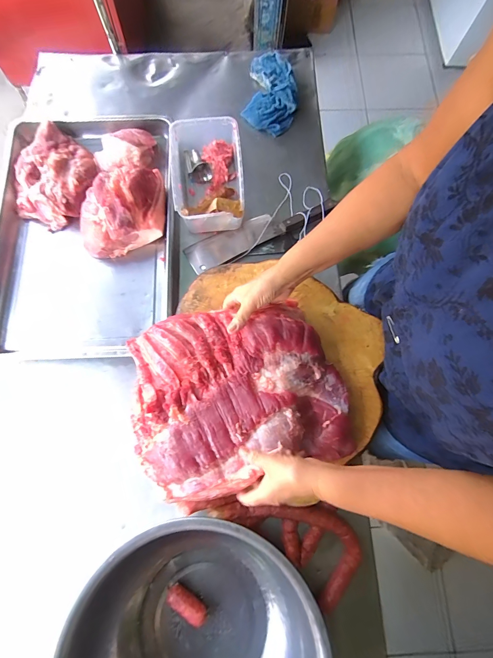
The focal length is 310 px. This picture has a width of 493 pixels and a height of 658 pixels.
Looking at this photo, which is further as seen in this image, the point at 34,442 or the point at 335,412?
the point at 34,442

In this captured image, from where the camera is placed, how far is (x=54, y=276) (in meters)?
0.698

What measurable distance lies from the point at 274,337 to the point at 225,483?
0.238 meters

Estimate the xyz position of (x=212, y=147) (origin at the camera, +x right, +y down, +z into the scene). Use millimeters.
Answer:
(-83, -436, 742)

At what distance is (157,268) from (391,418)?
0.562 meters

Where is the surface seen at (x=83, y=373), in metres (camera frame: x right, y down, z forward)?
(-0.333, 0.091, 0.633)

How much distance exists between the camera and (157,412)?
1.618ft

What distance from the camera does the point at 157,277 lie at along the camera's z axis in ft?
2.307

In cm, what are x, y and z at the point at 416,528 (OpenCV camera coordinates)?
(18.6, 21.7, 33.7)

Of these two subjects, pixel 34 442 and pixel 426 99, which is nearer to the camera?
pixel 34 442

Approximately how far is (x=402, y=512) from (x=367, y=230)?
0.348 metres

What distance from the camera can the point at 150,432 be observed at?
1.636 ft

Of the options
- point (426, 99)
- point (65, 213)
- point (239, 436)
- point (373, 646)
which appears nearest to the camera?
point (239, 436)

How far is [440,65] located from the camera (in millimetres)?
1765

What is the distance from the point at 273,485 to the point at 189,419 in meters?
0.161

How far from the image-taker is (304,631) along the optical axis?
18.27 inches

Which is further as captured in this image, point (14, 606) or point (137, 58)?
point (137, 58)

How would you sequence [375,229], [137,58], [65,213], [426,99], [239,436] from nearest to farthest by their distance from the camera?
[375,229], [239,436], [65,213], [137,58], [426,99]

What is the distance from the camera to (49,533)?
22.37 inches

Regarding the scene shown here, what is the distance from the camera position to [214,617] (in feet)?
1.749

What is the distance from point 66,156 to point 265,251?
505mm

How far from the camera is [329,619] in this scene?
0.507 m

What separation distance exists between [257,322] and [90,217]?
0.454 metres
